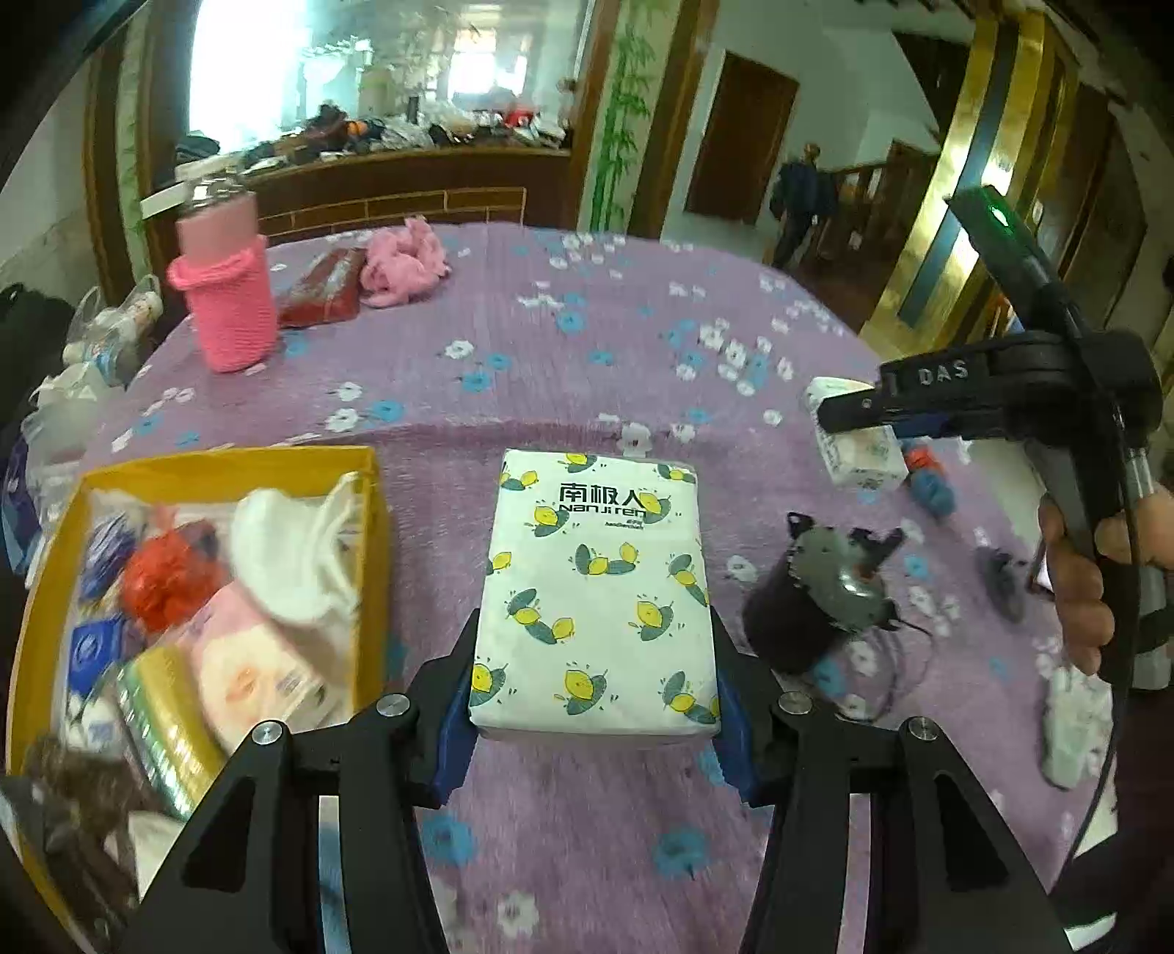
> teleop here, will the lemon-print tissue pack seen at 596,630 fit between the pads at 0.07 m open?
Yes
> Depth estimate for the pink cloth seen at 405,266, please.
0.367 m
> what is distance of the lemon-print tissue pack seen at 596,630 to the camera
0.095 m
